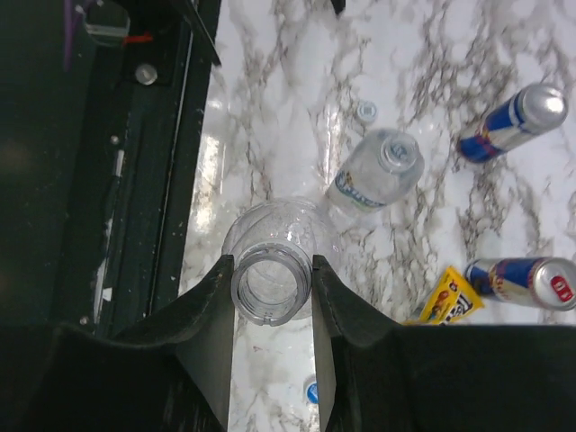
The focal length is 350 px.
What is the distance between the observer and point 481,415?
29 millimetres

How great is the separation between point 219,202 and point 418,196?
0.269 m

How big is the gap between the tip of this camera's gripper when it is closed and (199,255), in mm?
335

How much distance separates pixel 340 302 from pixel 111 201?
453 millimetres

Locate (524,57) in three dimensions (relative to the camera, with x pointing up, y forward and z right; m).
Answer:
(0.234, 0.509, 0.341)

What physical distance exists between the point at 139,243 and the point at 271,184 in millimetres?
192

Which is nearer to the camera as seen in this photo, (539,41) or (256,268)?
(256,268)

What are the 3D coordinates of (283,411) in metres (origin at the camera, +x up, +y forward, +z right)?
(-0.243, 0.441, -0.009)

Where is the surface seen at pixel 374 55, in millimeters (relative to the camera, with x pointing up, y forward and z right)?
(233, 504, 121)

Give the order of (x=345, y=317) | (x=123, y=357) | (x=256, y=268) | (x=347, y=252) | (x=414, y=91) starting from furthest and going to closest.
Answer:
(x=414, y=91) > (x=347, y=252) > (x=256, y=268) > (x=345, y=317) > (x=123, y=357)

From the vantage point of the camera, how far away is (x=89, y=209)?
0.465 m

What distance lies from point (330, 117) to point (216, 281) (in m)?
0.418

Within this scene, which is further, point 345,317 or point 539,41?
point 539,41

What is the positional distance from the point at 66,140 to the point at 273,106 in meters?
0.286

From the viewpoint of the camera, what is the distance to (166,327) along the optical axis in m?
0.078

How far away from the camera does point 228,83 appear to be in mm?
494

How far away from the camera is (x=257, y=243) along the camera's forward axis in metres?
0.146

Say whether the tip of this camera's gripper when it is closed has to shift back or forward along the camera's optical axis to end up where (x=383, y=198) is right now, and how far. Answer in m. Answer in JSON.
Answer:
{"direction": "forward", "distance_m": 0.182}

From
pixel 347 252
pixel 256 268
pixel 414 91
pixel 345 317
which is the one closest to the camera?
pixel 345 317

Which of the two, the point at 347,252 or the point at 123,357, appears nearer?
the point at 123,357

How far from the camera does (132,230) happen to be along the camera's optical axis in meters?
0.466

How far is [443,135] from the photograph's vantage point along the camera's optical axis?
491 mm

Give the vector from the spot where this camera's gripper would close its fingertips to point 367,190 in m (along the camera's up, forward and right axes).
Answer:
(0.046, 0.184, 0.079)

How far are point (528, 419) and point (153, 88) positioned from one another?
542 millimetres

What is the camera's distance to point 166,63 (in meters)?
0.491

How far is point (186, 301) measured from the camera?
0.314ft

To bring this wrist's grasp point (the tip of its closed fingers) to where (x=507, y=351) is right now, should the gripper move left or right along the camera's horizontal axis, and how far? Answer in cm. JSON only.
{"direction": "right", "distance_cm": 2.6}
